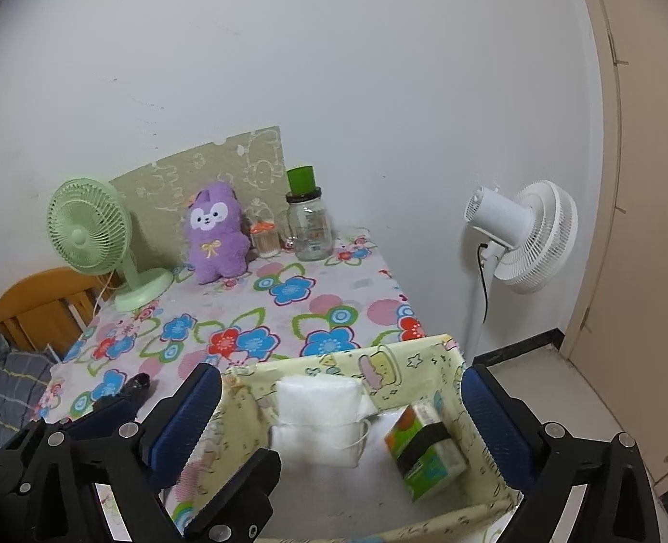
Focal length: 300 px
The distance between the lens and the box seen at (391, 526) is 169 millimetres.
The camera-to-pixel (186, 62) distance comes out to 498 millimetres.
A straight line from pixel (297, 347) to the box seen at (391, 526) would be 263 millimetres long.
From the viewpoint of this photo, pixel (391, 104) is 609 millimetres away.
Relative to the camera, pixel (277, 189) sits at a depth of 681 millimetres.
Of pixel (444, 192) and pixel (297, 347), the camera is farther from pixel (444, 192).
